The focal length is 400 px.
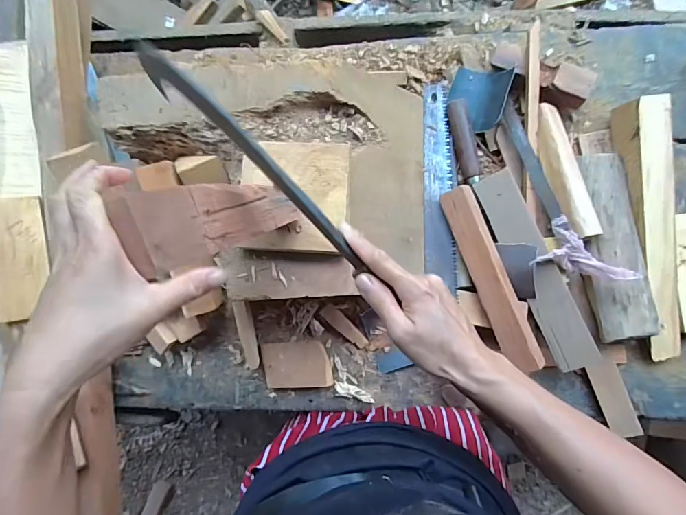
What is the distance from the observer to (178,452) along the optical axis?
137.0 centimetres

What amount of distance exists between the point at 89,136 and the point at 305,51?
374 millimetres

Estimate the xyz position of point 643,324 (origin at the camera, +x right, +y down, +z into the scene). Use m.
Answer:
(0.442, 0.099, 0.570)

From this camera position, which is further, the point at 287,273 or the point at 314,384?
the point at 314,384

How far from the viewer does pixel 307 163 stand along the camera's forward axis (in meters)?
0.519

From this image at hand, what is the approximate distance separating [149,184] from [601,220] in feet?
2.198

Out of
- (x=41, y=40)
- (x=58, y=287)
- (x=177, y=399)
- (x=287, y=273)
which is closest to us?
(x=58, y=287)

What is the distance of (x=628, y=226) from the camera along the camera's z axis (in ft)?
1.964

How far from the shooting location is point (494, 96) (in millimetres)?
627

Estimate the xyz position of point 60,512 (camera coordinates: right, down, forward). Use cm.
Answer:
(-16.5, 15.0, 24.3)

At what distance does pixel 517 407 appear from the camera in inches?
12.19

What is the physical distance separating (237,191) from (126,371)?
0.499 meters

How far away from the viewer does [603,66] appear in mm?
658

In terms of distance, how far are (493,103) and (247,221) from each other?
45.8 centimetres

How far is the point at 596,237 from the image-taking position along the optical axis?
60.7 cm

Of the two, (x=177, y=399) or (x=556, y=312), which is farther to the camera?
(x=177, y=399)

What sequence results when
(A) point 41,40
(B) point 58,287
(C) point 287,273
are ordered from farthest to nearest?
(A) point 41,40, (C) point 287,273, (B) point 58,287

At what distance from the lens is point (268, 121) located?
566 mm

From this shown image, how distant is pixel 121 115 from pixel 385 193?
377mm

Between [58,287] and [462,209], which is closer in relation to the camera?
[58,287]

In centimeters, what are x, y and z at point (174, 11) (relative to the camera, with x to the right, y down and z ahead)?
(-45.3, -66.6, 113.8)

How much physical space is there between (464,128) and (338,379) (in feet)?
1.496

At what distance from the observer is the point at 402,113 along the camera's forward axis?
635 millimetres
